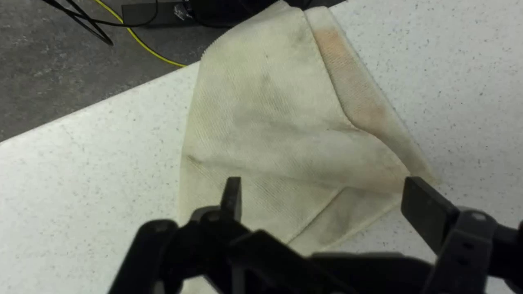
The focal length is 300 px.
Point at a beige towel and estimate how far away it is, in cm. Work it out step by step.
Position in the image: (296, 128)
Edge pixels: (209, 47), (336, 241)
Span in the image = sqrt((336 - 209)**2 + (241 - 47)**2) = 232 px
Actual span ~ 19.9 cm
Distance = focal length * actual span / span in the image = 300 * 19.9 / 232 = 25.7 cm
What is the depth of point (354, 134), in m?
0.26
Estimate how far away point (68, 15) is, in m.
1.14
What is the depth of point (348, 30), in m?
0.25
